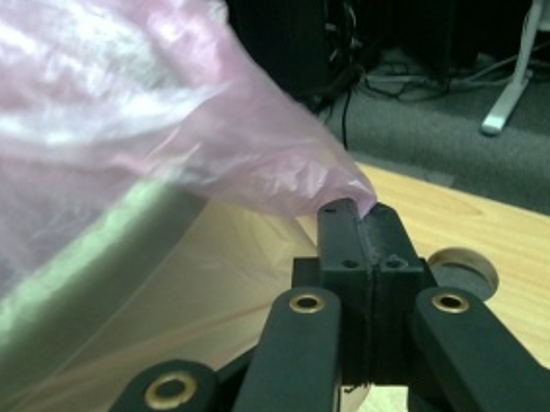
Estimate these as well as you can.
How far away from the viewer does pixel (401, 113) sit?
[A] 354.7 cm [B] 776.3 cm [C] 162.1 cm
C
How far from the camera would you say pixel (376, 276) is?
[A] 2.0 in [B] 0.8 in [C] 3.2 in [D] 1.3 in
C
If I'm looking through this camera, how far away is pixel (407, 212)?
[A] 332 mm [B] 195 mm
A
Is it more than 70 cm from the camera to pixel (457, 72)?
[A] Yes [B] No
A
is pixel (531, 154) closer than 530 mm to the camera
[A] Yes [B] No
B
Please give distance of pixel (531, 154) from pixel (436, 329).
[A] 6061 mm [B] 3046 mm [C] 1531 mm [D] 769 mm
C
